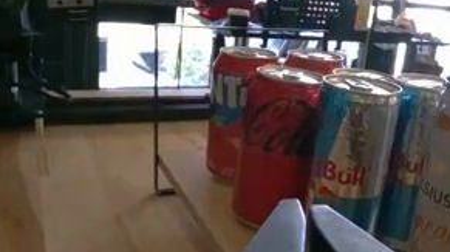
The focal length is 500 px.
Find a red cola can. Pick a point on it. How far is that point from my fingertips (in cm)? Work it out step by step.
Where the fingertips would meet: pixel (318, 223), depth: about 10.9 cm
Red cola can: pixel (237, 61), depth: about 44.7 cm
Ahead = object depth - fingertip depth = 44.7 - 10.9 = 33.8 cm
Right of the fingertips: about -4.0 cm
Down from the fingertips: about -8.7 cm
Straight-line distance = sqrt(ahead^2 + right^2 + down^2) = sqrt(33.8^2 + (-4.0)^2 + (-8.7)^2) = 35.1 cm
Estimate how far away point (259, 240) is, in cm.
8.3
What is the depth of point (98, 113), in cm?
74.1
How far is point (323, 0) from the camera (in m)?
2.656
